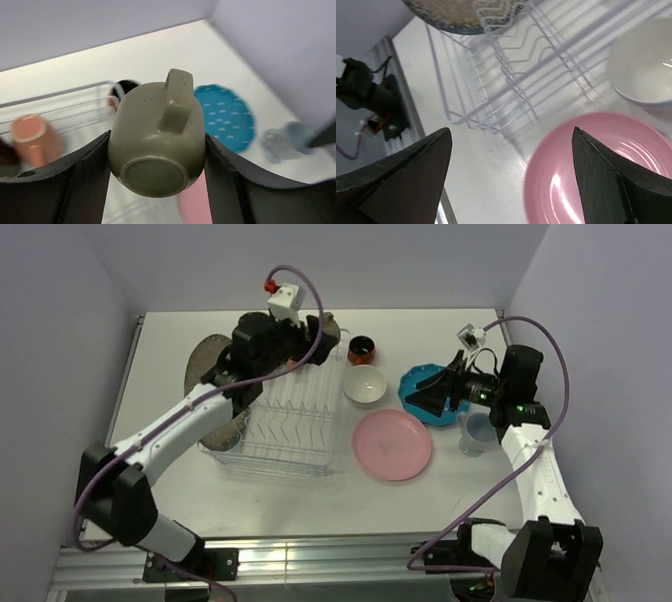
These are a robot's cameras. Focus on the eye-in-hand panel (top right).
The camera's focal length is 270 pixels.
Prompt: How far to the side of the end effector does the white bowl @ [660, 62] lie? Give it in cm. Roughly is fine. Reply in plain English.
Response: Best guess: 19 cm to the right.

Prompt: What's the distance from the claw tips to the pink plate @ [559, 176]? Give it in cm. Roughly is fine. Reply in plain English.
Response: The gap is 25 cm.

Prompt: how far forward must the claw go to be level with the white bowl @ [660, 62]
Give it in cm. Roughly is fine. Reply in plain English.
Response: The white bowl @ [660, 62] is 19 cm ahead.

